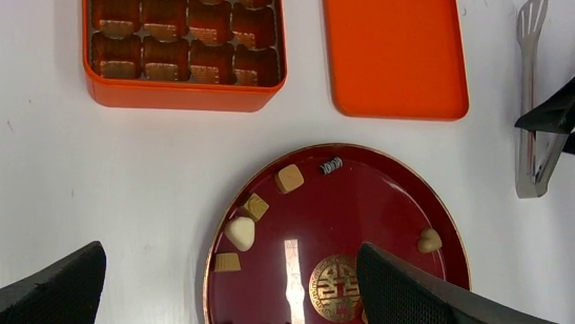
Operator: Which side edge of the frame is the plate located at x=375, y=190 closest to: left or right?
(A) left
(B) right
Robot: (B) right
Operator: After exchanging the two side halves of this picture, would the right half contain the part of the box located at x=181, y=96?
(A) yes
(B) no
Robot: (A) yes
